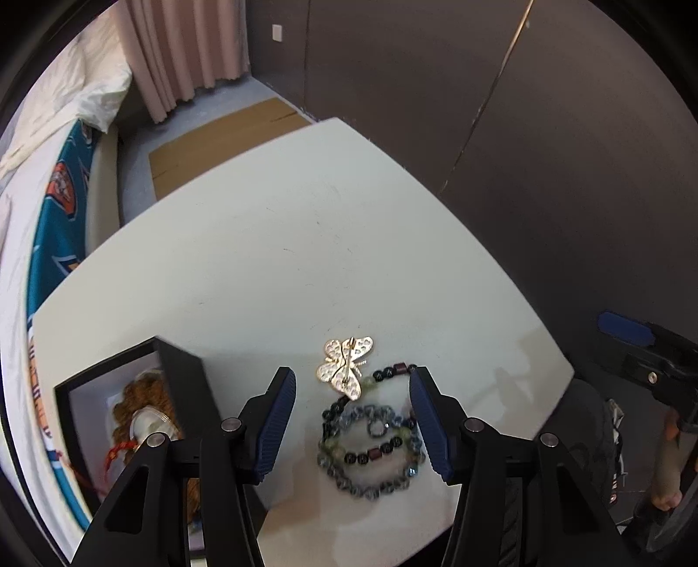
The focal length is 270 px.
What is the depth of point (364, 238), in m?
0.20
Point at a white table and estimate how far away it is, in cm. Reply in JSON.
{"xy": [284, 244], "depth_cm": 19.6}
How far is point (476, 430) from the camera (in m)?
0.07
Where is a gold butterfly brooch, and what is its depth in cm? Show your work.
Position in the image: (346, 365)
Endpoints: (336, 390), (349, 337)
Span in pixels = sqrt((349 - 336)^2 + (390 - 337)^2) = 55 px
Real span: about 3.5 cm
Distance = focal length * real span / span in pixels = 270 * 3.5 / 55 = 17.2 cm
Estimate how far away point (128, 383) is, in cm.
12.7
